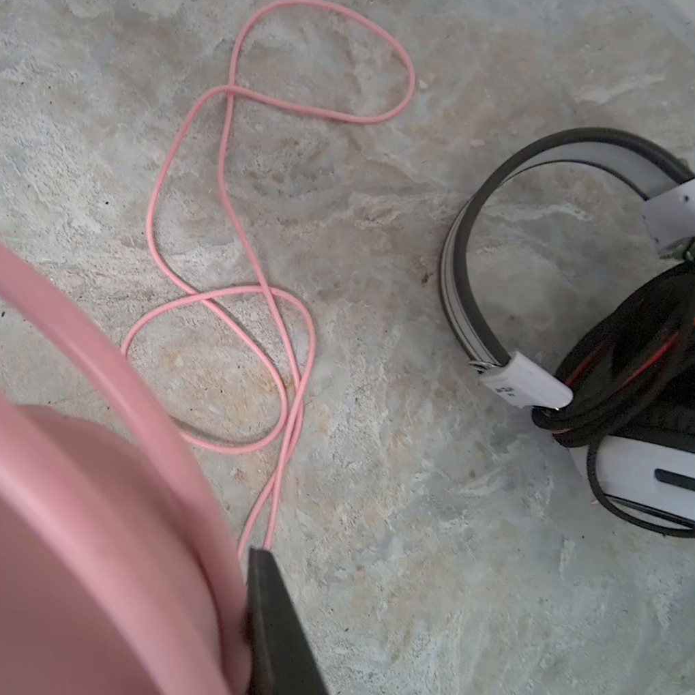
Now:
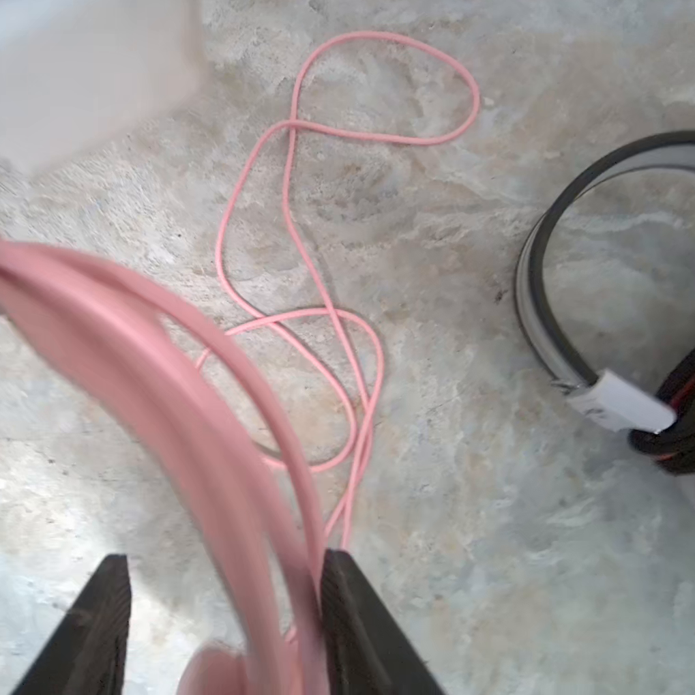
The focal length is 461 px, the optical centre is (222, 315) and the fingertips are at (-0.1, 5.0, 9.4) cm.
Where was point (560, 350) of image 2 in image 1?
[478, 332]
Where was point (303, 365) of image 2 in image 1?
[236, 344]
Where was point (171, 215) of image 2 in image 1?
[98, 180]
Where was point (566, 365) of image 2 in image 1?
[482, 347]
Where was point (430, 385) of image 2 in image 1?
[359, 364]
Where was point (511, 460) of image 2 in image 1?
[430, 436]
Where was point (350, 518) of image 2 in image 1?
[278, 496]
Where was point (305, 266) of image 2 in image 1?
[240, 241]
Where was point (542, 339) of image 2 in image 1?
[462, 322]
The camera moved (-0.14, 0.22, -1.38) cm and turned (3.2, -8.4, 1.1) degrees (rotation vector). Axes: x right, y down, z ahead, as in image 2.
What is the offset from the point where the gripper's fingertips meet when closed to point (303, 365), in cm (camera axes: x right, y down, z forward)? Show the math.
Match in image 1: (236, 344)
Lens distortion: small
Corrected for the turn = (236, 344) rotated by (-3.2, 8.4, -1.1) degrees = (306, 370)
Shift in y = 370 - 365 = 5 px, too small to triangulate
Depth by eye ≈ 30.3 cm
Right of the camera ≈ 5.3 cm
Down from the camera ≈ 3.1 cm
From the fingertips = (right, down, depth) - fingertips = (5.3, 3.1, 30.3) - (-0.1, 5.0, 9.4) = (5.4, -1.9, 20.9) cm
Is that point where the fingertips would close? no
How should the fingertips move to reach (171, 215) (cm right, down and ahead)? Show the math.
Match in image 1: (98, 180)
Lens distortion: small
Corrected for the turn = (98, 180) rotated by (-3.2, 8.4, -1.1) degrees = (167, 213)
Shift in x = 167 - 171 = -4 px, too small to triangulate
Depth by eye ≈ 32.2 cm
Right of the camera ≈ -3.6 cm
Down from the camera ≈ -6.5 cm
From the fingertips = (right, down, depth) - fingertips = (-3.6, -6.5, 32.2) - (-0.1, 5.0, 9.4) = (-3.5, -11.5, 22.8) cm
Is that point where the fingertips would close? no
